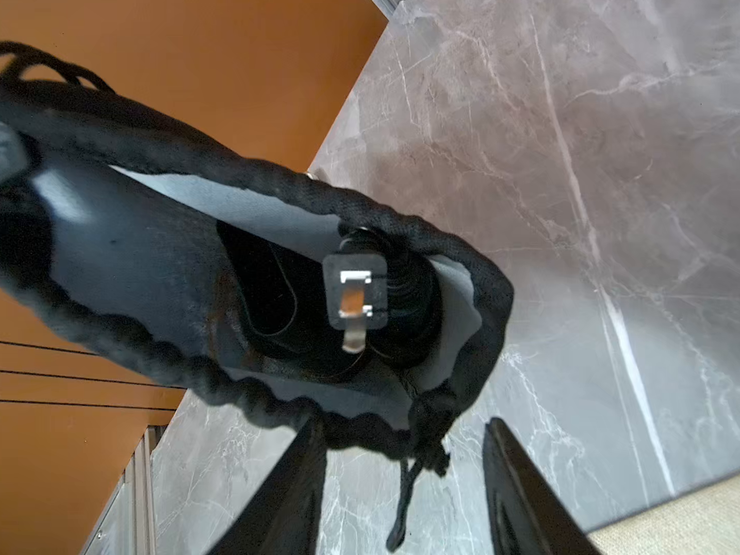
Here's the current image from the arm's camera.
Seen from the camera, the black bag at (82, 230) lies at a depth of 11 centimeters.
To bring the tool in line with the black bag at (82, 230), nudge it left.
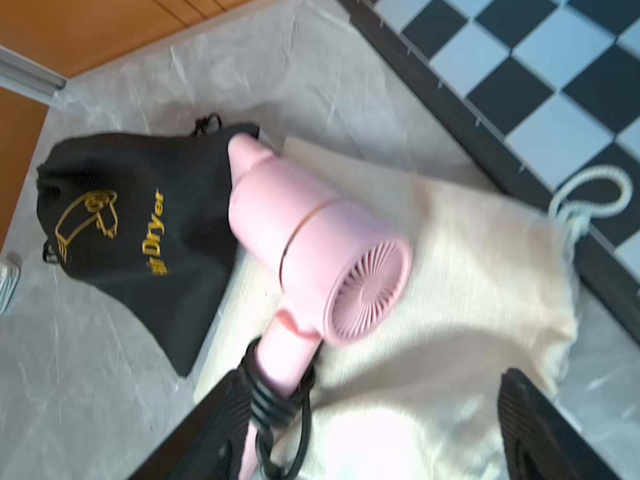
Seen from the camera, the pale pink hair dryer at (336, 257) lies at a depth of 17 centimeters.
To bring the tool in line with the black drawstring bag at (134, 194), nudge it left.
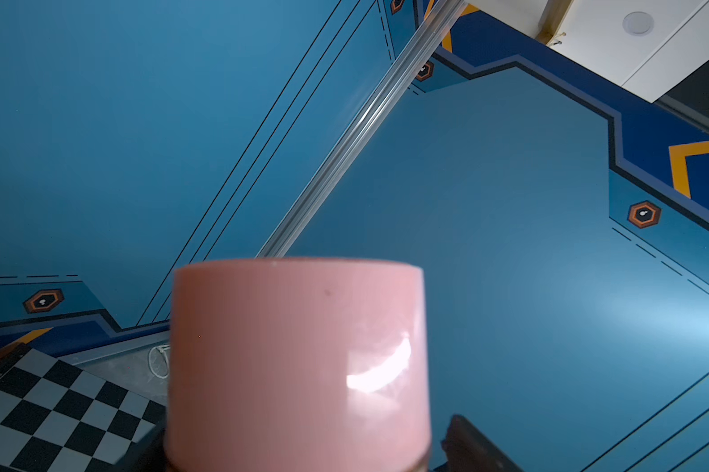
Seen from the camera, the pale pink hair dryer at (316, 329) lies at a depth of 6 centimeters.
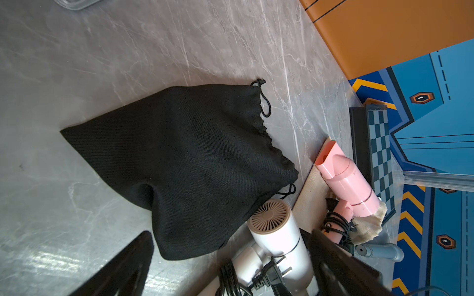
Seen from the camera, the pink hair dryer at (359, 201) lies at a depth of 34 centimeters.
